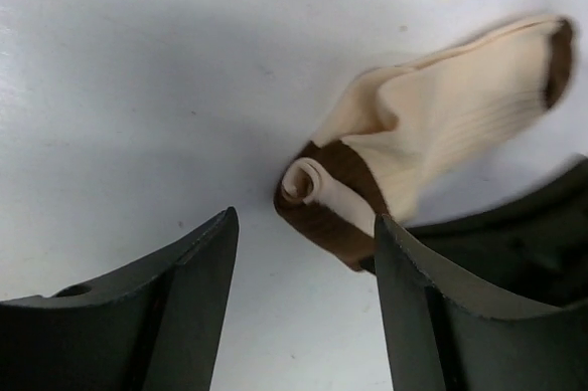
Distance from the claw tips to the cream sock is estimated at 10.3 cm.
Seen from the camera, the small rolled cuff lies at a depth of 17.8 cm.
